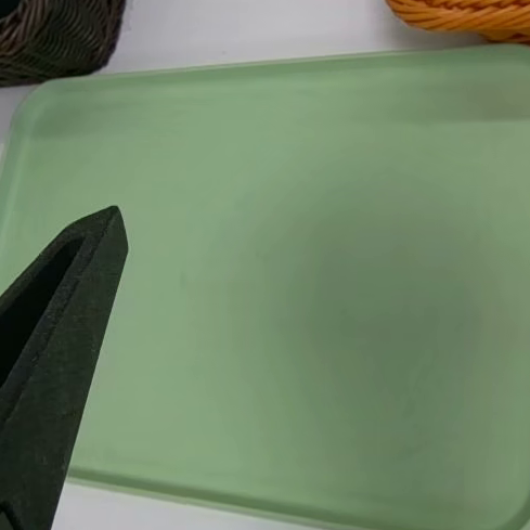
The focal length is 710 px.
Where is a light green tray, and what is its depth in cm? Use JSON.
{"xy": [322, 391], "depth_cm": 38.4}
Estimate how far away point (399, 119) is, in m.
0.415
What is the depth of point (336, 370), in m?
0.385
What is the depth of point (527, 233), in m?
0.371
